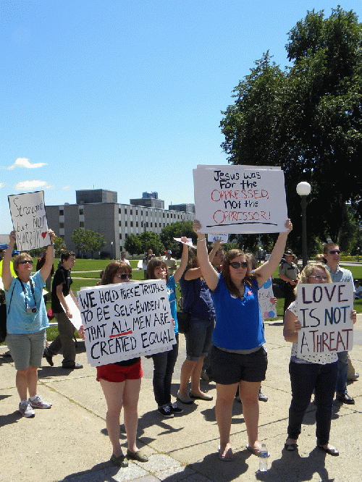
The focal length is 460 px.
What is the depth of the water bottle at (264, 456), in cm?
401.6
